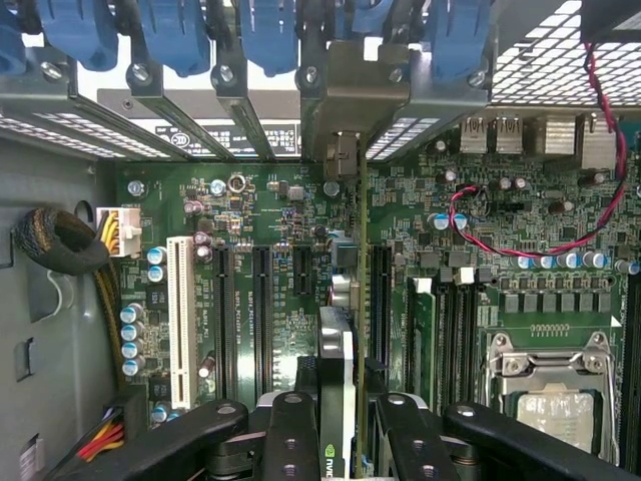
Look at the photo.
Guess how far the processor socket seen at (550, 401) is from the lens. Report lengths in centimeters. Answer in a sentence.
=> Looking through the camera, the processor socket seen at (550, 401) is about 21.2 centimeters away.
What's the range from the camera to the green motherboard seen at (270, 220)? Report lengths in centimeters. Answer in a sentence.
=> In this image, the depth of the green motherboard seen at (270, 220) is roughly 20.5 centimeters.
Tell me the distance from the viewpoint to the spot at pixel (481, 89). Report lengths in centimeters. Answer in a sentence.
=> Relative to the camera, the spot at pixel (481, 89) sits at a depth of 9.7 centimeters.
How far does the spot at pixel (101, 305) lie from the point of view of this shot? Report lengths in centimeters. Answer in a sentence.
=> The z-distance from the camera to the spot at pixel (101, 305) is 19.8 centimeters.
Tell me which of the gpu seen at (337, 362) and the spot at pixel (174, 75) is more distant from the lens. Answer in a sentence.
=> Of the gpu seen at (337, 362) and the spot at pixel (174, 75), the camera is farther from the gpu seen at (337, 362).
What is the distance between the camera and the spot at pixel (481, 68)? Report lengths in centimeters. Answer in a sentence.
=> The range from the camera to the spot at pixel (481, 68) is 9.5 centimeters.
